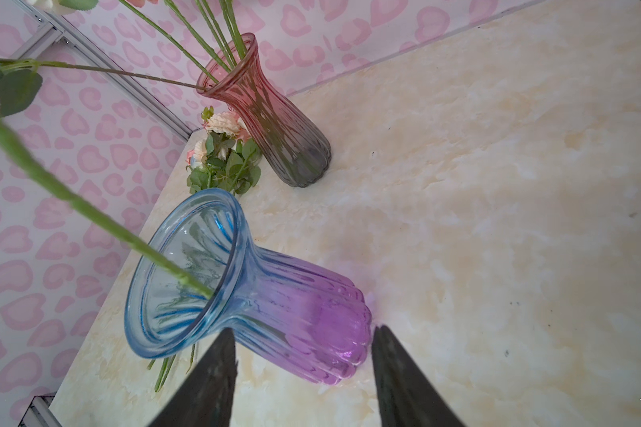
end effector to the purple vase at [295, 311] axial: 0.08 m
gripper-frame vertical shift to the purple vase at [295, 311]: down by 0.08 m
